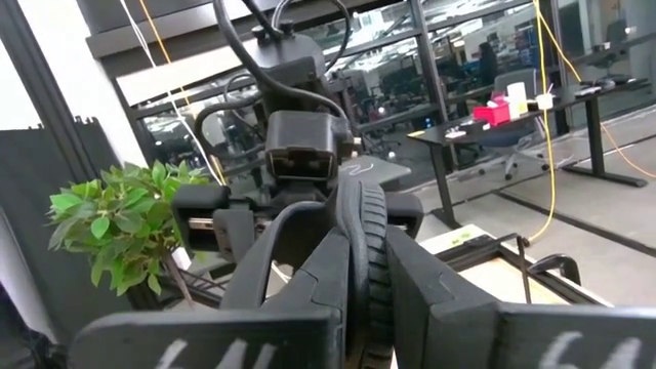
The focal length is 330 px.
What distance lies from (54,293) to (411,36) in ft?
13.84

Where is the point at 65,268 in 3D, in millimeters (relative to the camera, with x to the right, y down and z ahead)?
(-2077, 639, 2544)

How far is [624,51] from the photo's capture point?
4.07 metres

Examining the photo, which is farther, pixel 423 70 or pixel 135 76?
pixel 423 70

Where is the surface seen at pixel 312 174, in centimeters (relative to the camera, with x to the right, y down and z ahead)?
(-1.7, -0.8, 25.0)

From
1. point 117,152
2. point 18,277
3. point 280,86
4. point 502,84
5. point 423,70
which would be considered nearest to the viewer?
point 280,86

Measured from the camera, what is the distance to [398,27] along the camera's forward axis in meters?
3.92

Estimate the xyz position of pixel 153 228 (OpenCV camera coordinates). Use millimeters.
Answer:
(-241, 57, 441)

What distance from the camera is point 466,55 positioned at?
13.216 ft

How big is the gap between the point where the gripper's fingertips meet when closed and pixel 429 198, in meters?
3.68

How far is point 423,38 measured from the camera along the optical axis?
3.92 meters

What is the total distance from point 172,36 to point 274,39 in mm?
3653

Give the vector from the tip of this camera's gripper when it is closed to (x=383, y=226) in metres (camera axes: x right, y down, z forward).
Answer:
(0.005, -0.006, -0.005)

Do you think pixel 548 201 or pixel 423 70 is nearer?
pixel 548 201

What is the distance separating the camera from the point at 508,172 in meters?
3.55

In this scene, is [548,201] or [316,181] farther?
[548,201]

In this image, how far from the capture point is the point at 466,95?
412.8cm

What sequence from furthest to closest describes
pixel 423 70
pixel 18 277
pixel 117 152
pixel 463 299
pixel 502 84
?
pixel 423 70 → pixel 117 152 → pixel 502 84 → pixel 18 277 → pixel 463 299

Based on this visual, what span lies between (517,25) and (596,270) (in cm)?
326.2

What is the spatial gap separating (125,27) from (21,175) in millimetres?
1685

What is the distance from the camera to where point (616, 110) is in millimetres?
4160

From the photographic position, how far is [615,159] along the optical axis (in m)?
3.19

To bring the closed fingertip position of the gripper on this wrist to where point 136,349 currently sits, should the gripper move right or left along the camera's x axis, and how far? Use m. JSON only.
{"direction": "left", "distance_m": 0.032}

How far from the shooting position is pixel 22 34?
53.4 cm

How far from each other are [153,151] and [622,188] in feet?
14.57

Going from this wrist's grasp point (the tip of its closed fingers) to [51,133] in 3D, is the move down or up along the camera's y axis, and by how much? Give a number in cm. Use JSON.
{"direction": "up", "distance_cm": 10.6}

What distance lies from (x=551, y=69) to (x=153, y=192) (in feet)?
15.57
